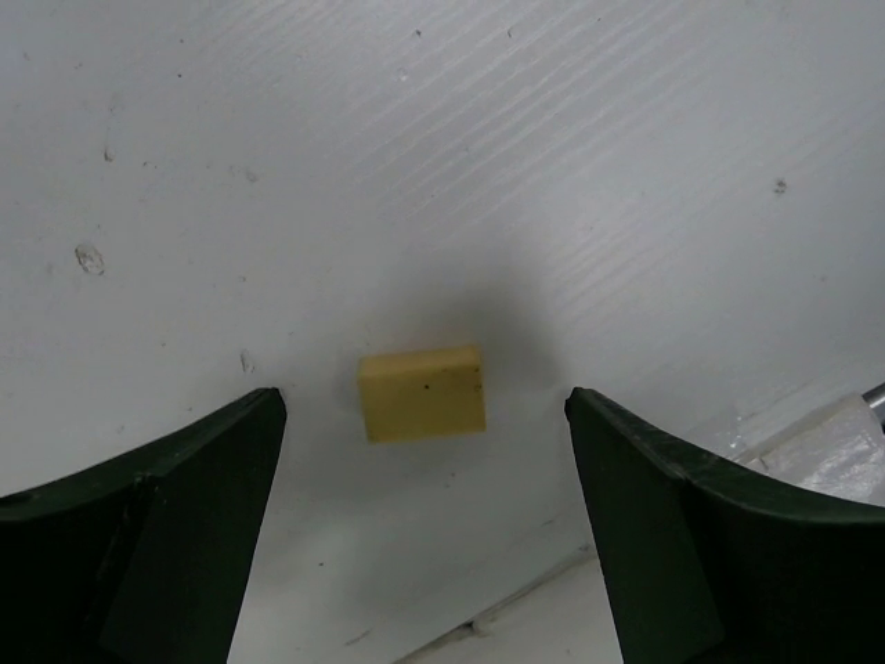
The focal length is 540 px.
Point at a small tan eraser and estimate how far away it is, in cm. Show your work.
Position in the image: (422, 393)
Opposite edges: (361, 401), (482, 388)
Span in pixels = √((482 − 361)² + (401 − 388)²) = 122 px
Real span ≈ 3.2 cm
Distance from the camera = focal length × real span ÷ span in pixels = 540 × 3.2 ÷ 122 = 14.2 cm
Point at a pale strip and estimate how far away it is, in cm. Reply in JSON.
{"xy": [816, 444], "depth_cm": 16.5}
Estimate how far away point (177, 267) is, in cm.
13.7
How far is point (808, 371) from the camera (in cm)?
15.8
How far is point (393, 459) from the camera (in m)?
0.160
